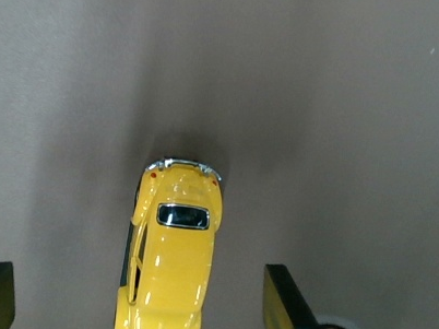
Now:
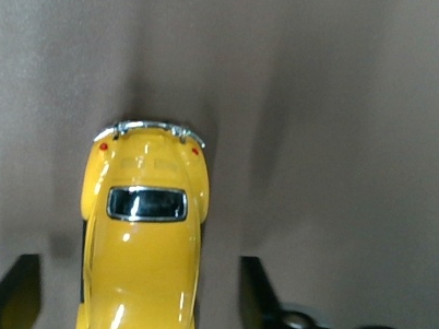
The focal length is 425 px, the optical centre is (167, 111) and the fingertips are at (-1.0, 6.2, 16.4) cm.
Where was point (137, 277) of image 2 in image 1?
[169, 266]
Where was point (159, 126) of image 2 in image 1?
[191, 163]
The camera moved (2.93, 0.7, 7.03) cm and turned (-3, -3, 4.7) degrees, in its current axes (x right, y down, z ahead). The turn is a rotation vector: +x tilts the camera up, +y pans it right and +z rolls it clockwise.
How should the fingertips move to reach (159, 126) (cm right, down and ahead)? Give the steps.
Match in image 1: (191, 163)
Lens distortion: small
With the camera's turn undone = (191, 163) rotated by (3, 3, -4.7) degrees = (216, 138)
Parallax in x = 216 - 159 = 57 px
Pixels from centre = 216 - 167 = 49 px
Depth = (focal length * move right - pixels from centre * move ahead) / parallax = (425 * 2.93 - 49 * 7.03) / 57 = (1245.25 - 344.47) / 57 = 900.78 / 57 = 15.8 cm
Right of the camera = (x - centre x) * depth / focal length = (159 - 167) * 15.8 / 425 = -0.3 cm
Down from the camera = (y - centre y) * depth / focal length = (126 - 111) * 15.8 / 425 = 0.6 cm
Offset = (right, down, depth) - fingertips = (-0.3, 0.6, 15.8) - (-1.0, 6.2, 16.4) = (0.7, -5.6, -0.6) cm
Is that point where the fingertips would close? no
